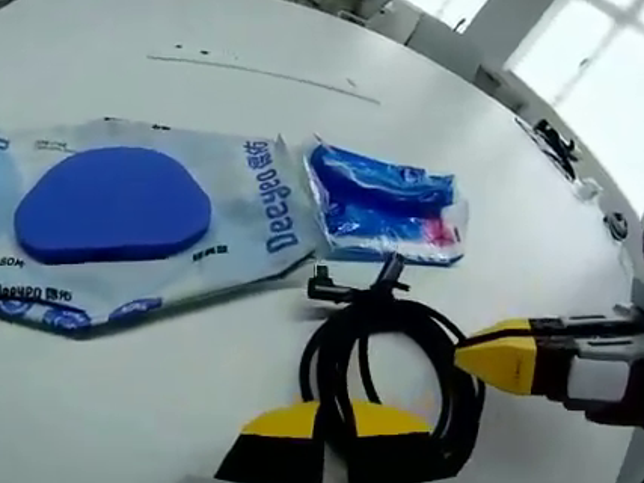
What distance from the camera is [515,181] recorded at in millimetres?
480

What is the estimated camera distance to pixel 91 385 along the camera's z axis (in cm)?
9.6

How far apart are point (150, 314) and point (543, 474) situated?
0.283 metres

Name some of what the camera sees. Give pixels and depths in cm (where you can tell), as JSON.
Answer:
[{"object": "white table", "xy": [70, 387]}, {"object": "blue tissue pack", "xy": [388, 203], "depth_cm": 22.4}, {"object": "coiled black cable", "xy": [389, 356]}]

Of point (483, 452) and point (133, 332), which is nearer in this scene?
point (133, 332)

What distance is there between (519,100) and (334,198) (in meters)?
2.486

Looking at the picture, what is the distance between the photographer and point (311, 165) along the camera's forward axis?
0.192 meters

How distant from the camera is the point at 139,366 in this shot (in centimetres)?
11.1

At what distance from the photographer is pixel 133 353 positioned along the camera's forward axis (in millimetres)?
113

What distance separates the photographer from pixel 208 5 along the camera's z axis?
448mm

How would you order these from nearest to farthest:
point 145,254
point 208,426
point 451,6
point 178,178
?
point 208,426, point 145,254, point 178,178, point 451,6

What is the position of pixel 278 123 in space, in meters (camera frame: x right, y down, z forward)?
(-0.038, -0.102, 0.261)

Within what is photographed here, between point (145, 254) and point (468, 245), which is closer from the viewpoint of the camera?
point (145, 254)

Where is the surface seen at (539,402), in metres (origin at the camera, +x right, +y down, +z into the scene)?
(0.176, 0.128, 0.190)

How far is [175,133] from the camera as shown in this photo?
0.184 m

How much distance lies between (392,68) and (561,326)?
58.6cm

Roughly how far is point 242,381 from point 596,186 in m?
1.616

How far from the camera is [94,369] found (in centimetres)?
10.0
